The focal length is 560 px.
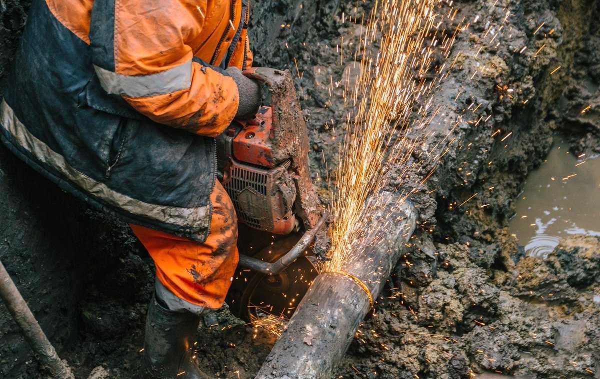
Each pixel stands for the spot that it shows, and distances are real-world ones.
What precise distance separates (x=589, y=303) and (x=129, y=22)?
10.8 feet

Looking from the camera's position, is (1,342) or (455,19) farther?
(455,19)

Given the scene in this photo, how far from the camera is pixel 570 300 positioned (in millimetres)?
3734

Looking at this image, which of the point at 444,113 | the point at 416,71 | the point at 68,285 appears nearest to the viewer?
the point at 68,285

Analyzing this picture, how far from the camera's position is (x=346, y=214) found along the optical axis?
3566 millimetres

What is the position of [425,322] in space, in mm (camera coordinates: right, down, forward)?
(795, 844, 3555)

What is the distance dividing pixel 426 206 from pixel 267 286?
46.0 inches

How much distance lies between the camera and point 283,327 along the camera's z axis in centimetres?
361

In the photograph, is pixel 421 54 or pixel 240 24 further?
pixel 421 54

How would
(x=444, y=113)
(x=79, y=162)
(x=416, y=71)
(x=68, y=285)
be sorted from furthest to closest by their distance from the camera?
(x=416, y=71) → (x=444, y=113) → (x=68, y=285) → (x=79, y=162)

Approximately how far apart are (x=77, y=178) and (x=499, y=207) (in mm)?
3188

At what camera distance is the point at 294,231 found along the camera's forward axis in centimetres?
309

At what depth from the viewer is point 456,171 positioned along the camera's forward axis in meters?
4.09

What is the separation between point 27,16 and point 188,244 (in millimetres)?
1354

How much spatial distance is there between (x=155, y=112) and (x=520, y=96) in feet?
10.9

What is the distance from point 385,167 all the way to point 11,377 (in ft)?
8.26

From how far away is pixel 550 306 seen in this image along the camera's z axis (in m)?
3.75

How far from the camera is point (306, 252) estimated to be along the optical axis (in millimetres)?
3150

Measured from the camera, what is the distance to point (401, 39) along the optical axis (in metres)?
4.90

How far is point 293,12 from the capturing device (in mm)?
4629

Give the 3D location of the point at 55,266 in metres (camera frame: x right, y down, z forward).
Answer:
(-1.39, 0.44, 3.19)

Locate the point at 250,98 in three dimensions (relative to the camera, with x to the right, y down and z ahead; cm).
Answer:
(-23, -43, 267)

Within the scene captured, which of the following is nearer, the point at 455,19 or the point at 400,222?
the point at 400,222
